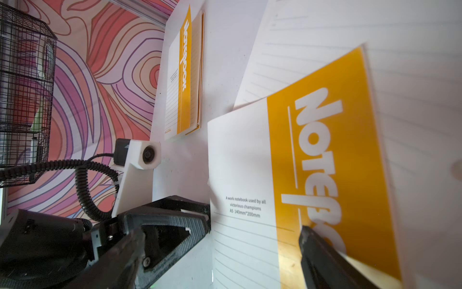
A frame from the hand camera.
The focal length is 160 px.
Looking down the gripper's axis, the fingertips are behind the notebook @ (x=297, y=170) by 1.2 inches.
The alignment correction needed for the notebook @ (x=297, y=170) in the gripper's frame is 1.9 inches right and 0.9 inches up.
